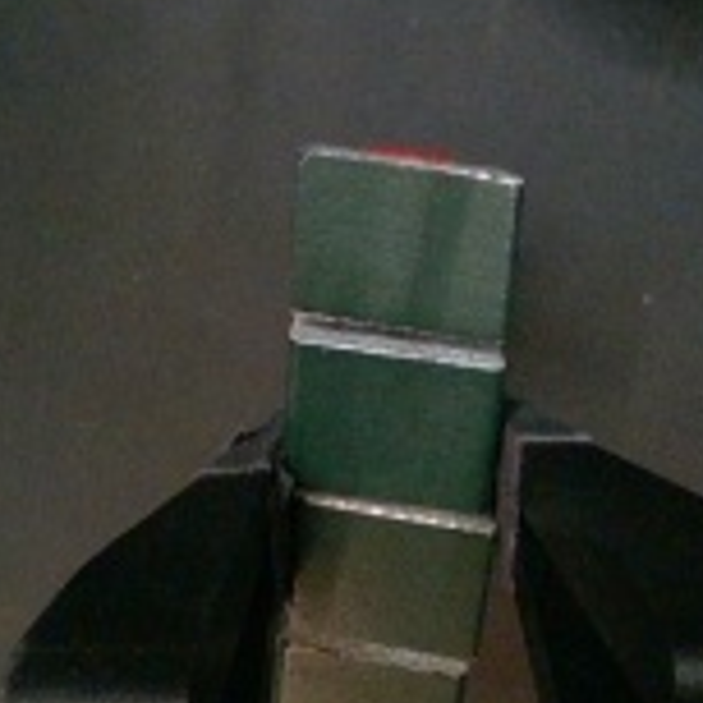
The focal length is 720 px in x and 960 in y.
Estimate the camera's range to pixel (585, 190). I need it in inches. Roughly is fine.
6 in
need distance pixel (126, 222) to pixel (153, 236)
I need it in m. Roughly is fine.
0.01 m
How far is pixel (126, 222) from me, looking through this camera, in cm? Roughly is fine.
20 cm
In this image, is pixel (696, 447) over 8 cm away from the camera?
Yes
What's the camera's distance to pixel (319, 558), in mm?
123 mm
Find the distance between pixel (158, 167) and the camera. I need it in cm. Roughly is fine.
19 cm
